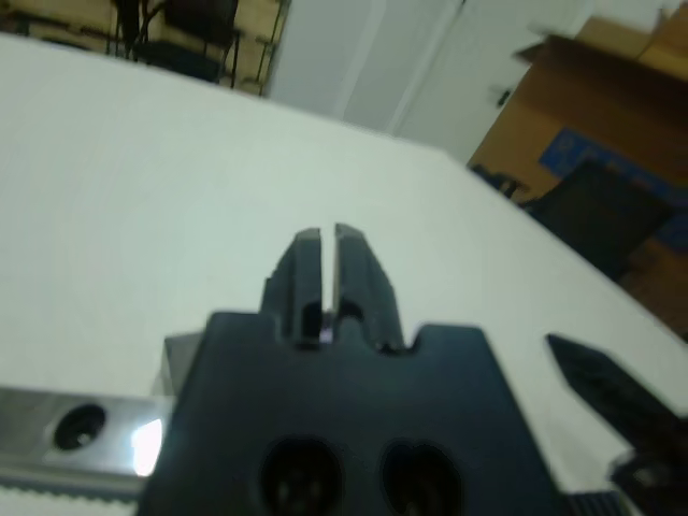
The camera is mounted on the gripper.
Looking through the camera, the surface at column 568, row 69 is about 70.2 in away.
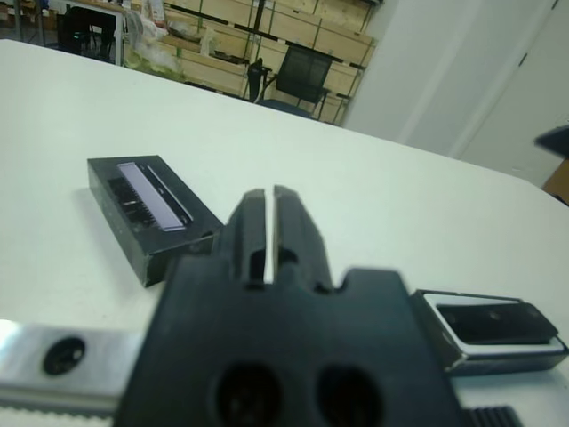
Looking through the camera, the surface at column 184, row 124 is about 14.8 in away.
